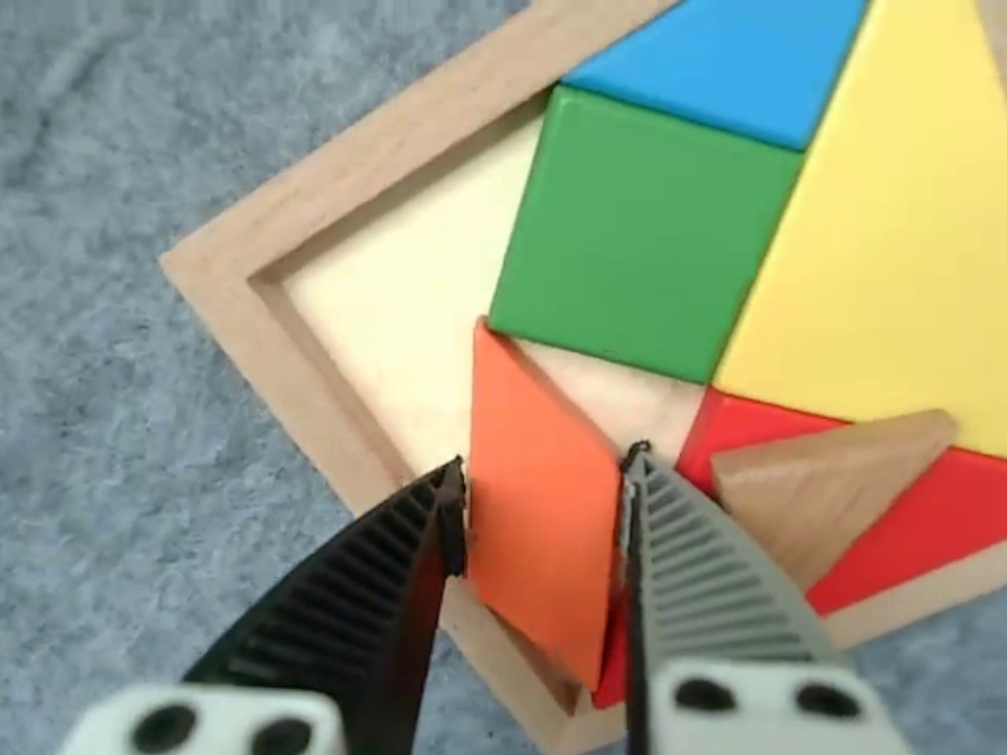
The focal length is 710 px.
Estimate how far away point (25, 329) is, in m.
0.12
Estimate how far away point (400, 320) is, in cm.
11.4
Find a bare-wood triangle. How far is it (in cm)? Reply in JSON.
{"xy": [826, 482], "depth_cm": 10.7}
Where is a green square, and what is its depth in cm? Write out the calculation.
Location: (653, 235)
Endpoints: (610, 361), (680, 116)
Size in the image = √((680 − 610)² + (361 − 116)²) = 255 px
Real size ≈ 3.5 cm
Distance from the camera = focal length × real size / size in the image = 710 × 3.5 / 255 = 9.7 cm
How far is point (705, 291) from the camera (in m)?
0.10
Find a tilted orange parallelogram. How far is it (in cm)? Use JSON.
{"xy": [545, 455], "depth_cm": 11.8}
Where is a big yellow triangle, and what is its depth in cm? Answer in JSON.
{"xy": [896, 250], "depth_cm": 10.0}
